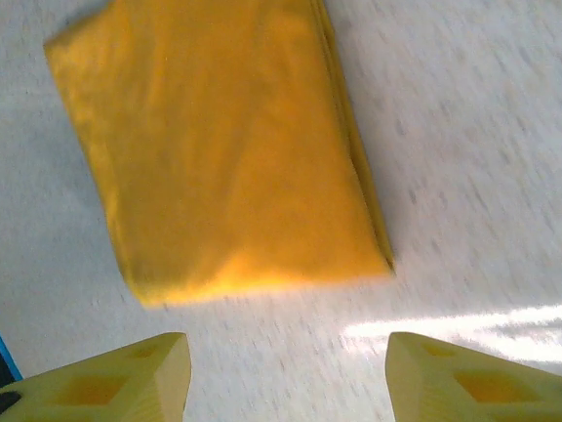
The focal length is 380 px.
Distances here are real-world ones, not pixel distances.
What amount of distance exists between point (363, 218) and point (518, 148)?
0.256 feet

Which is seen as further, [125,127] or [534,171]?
[125,127]

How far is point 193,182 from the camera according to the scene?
9.85 inches

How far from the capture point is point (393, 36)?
18.6 cm

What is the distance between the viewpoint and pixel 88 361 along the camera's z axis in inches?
2.93

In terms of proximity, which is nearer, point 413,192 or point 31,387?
point 31,387

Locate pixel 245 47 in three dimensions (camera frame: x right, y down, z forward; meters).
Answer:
(-0.019, -0.088, 0.204)

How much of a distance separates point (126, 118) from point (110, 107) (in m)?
0.02

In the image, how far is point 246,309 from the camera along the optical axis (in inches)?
11.90

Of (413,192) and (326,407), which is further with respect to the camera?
(326,407)

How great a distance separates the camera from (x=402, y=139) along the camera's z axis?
0.20m

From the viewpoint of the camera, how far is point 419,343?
82 millimetres

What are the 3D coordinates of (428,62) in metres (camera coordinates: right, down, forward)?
(0.071, -0.072, 0.182)

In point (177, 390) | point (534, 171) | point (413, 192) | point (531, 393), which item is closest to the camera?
point (531, 393)

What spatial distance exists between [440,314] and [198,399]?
0.878 ft

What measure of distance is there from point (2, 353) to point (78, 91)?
62.1 cm

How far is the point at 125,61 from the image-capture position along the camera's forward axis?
25.8 cm

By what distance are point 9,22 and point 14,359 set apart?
547mm

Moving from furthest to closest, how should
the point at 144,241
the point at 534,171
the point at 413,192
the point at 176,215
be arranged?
the point at 144,241 > the point at 176,215 > the point at 413,192 > the point at 534,171

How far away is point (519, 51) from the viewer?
163 mm

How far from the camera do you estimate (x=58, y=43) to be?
0.935 ft

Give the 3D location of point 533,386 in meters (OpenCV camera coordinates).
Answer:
(0.043, 0.030, 0.064)

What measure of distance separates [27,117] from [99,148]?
0.454 ft
